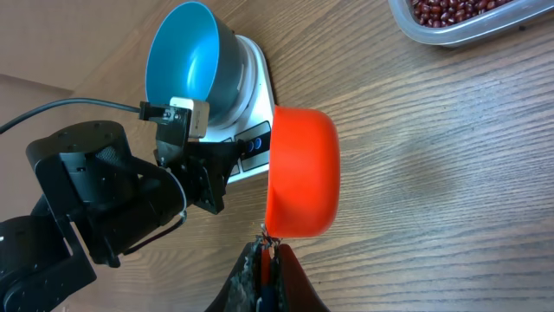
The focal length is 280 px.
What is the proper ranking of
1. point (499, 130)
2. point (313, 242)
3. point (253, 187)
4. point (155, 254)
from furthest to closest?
point (155, 254) > point (253, 187) > point (313, 242) > point (499, 130)

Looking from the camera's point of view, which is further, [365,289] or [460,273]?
[365,289]

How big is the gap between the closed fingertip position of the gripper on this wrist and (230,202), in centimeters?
35.3

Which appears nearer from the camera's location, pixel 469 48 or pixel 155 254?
pixel 469 48

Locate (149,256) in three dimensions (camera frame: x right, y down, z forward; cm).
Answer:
(-25.7, 21.0, 57.4)

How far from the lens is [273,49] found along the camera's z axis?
40.5 centimetres

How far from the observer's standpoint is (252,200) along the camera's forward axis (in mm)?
412

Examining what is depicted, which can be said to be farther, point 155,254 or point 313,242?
point 155,254

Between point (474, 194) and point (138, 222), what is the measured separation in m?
0.313

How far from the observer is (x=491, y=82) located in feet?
0.815

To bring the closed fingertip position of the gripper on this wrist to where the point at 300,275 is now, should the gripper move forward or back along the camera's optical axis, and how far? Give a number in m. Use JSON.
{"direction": "back", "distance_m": 0.025}

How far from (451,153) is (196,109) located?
0.256 meters

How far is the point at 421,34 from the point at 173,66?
0.352 m

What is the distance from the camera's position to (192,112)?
0.294 metres

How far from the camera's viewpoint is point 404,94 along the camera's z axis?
293 millimetres

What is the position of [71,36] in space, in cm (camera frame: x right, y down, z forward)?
(-49.8, -28.9, 68.2)

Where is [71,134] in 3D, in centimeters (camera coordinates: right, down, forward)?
(-16.7, -1.6, 22.9)

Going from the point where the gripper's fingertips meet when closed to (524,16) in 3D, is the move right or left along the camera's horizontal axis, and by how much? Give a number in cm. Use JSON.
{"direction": "right", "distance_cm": 17.1}

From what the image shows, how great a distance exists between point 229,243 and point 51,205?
0.261m

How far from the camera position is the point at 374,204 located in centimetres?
30.4

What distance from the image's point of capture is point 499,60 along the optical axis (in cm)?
24.6

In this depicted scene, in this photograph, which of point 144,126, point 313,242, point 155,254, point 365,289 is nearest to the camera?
point 365,289

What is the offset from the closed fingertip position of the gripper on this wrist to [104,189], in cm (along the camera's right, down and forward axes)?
(-14.1, -0.6, 13.7)

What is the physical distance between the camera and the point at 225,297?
6.0 cm

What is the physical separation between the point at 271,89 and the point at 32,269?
12.08 inches

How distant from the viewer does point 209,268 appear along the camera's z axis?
0.460 meters

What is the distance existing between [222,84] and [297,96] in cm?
10.0
